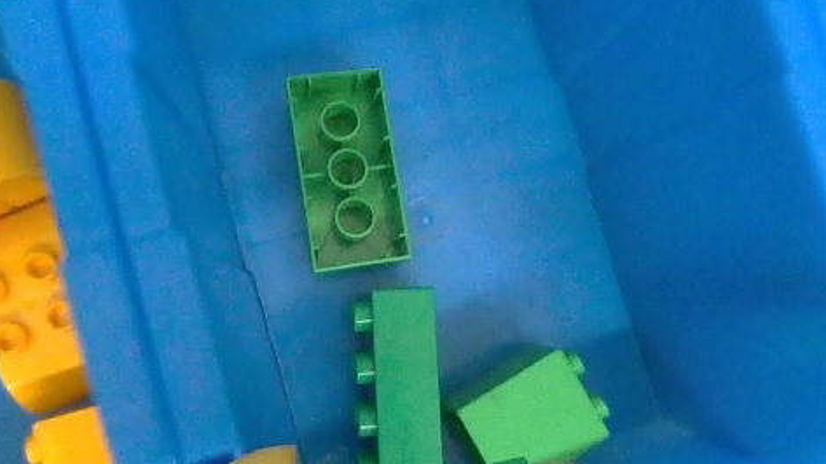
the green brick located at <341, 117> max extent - 6.3 centimeters
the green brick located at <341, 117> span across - 3.1 centimeters
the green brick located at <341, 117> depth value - 22.9 centimeters
